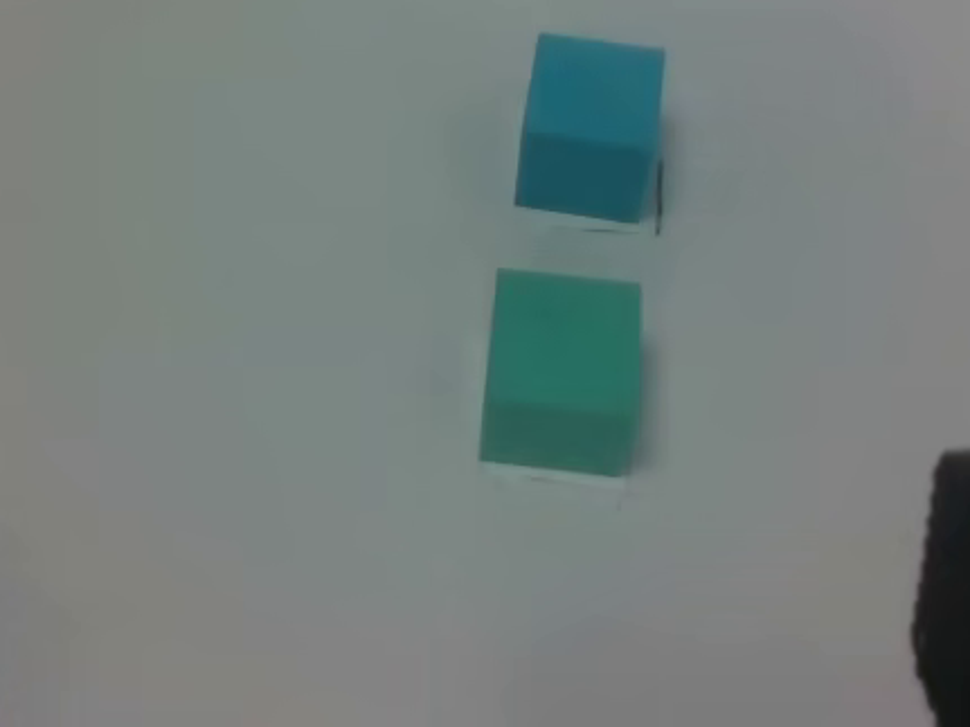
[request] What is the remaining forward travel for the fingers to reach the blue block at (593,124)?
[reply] Close to 28.6 cm.
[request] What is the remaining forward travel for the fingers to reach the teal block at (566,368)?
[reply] Close to 21.4 cm.
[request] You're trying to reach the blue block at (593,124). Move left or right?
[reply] Right for the blue block at (593,124).
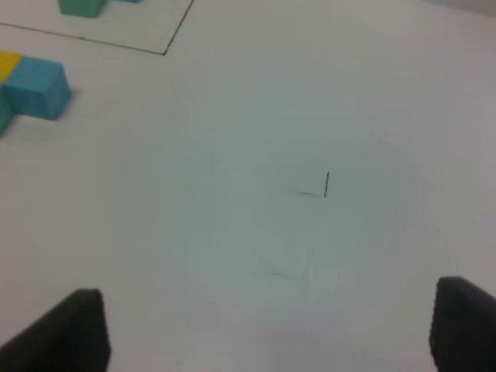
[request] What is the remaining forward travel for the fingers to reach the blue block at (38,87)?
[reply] Close to 34.2 cm.
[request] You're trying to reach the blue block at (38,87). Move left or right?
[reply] Left for the blue block at (38,87).
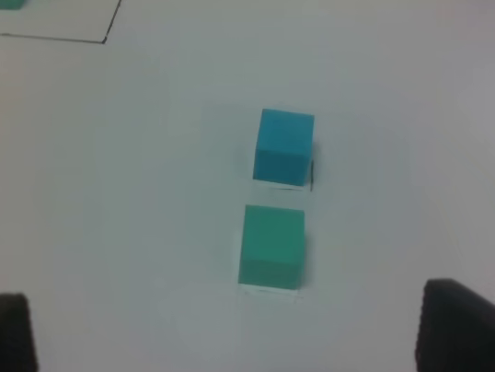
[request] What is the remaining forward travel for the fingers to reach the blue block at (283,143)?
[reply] Close to 28.8 cm.
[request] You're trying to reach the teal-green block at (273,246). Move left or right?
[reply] Right for the teal-green block at (273,246).
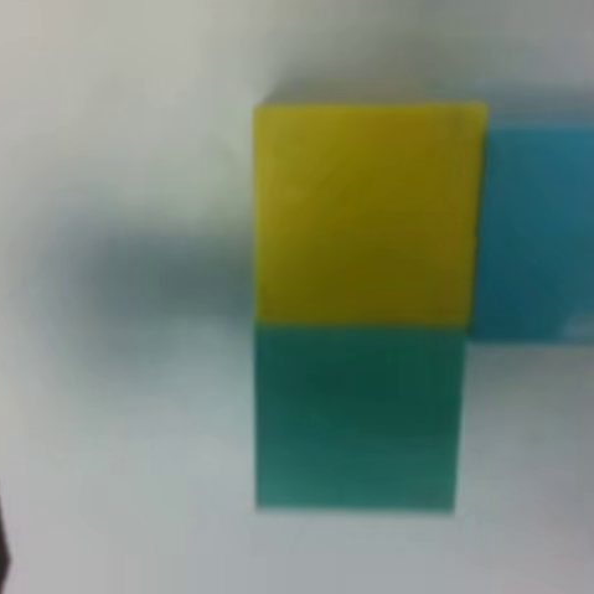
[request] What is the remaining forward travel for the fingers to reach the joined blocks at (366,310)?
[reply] Close to 2.4 cm.
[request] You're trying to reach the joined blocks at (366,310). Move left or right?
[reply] Right for the joined blocks at (366,310).
